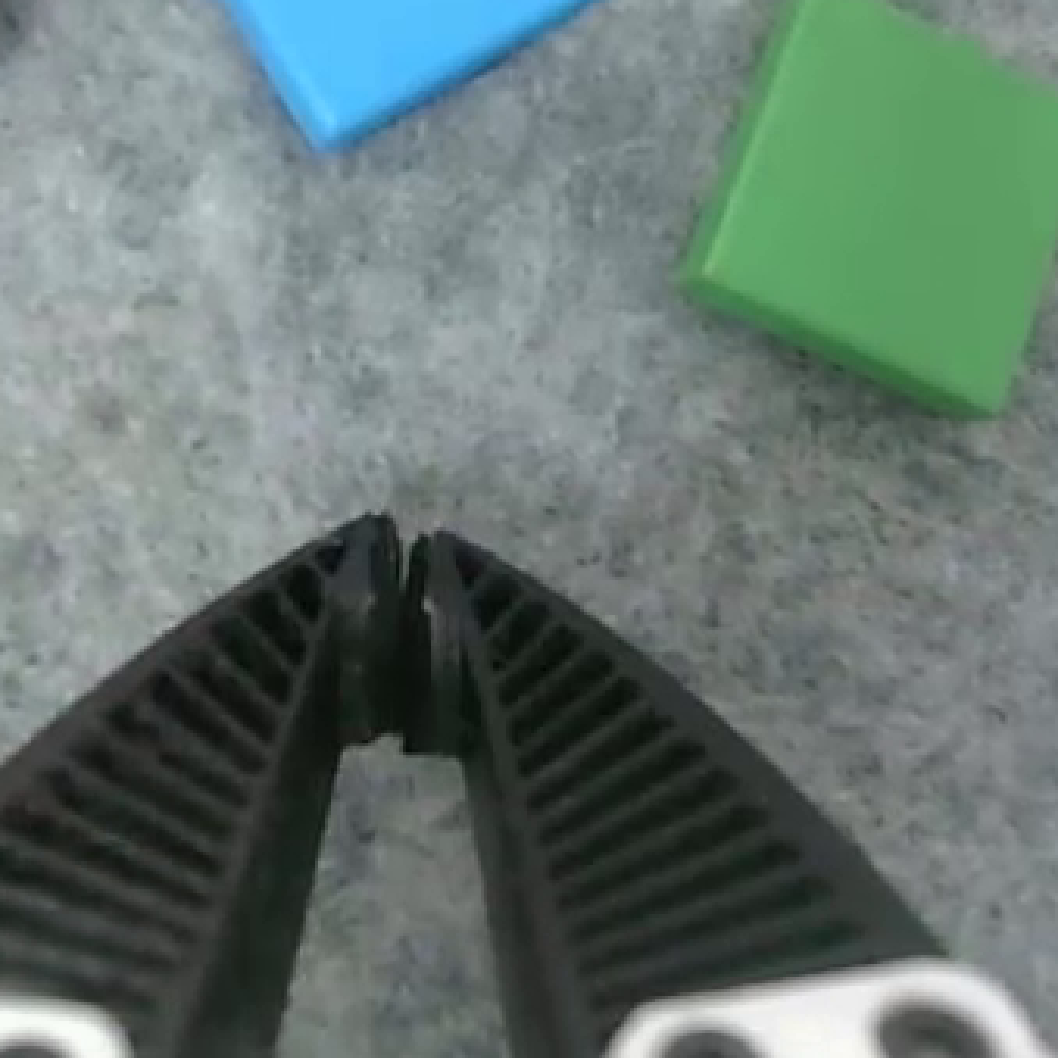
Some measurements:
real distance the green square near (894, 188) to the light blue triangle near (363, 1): 57 mm
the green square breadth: 36 mm
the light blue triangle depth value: 137 mm
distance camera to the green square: 144 mm
